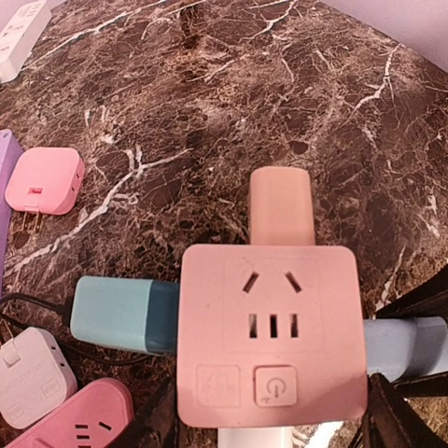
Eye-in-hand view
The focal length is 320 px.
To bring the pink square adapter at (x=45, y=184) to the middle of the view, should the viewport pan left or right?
Left.
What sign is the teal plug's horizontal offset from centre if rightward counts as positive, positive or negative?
Negative.
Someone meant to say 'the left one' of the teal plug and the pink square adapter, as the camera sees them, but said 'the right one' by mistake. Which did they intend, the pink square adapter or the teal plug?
The pink square adapter.
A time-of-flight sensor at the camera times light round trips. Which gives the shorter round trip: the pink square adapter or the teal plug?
The teal plug.
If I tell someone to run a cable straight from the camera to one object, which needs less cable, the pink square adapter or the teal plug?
The teal plug.
